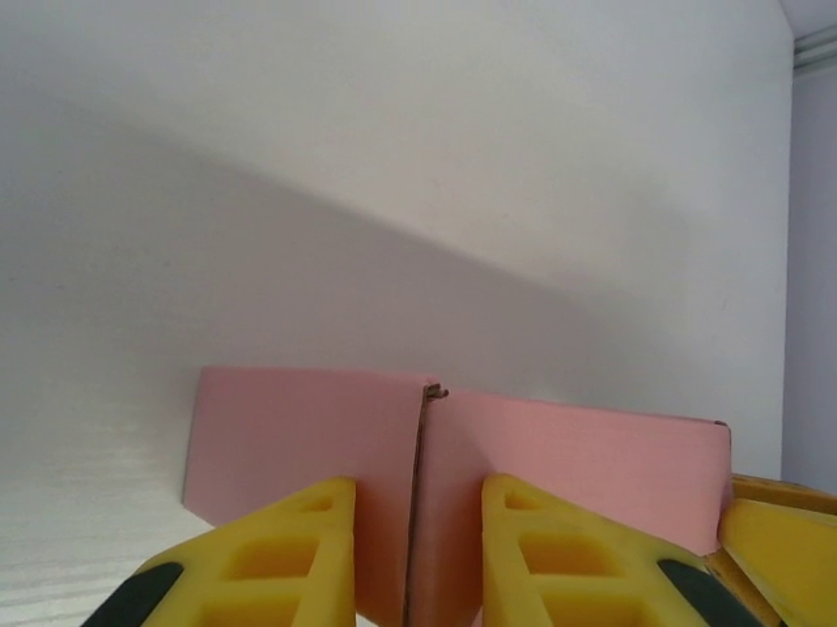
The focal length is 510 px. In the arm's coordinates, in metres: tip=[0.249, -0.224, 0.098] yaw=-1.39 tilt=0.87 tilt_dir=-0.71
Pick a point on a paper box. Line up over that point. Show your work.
Paper box: at (576, 470)
Where the gripper would land: (424, 503)
Gap right in the image ≈ 0.030 m
Gap up in the image ≈ 0.003 m
Image right, in the arm's axes = (cos(yaw), sin(yaw)) = (cos(-1.39), sin(-1.39)) = (0.180, -0.984)
Image up, in the arm's axes = (-sin(yaw), cos(yaw)) = (0.984, 0.180)
Move = gap right × image right + gap up × image up = 0.030 × (0.180, -0.984) + 0.003 × (0.984, 0.180) = (0.008, -0.029) m
Goal = tip + move = (0.249, -0.224) + (0.008, -0.029) = (0.257, -0.253) m
Distance to move = √(0.008² + (-0.029)²) = 0.030 m
Already lined up (within 0.02 m)? 0.030 ≥ 0.02, so no
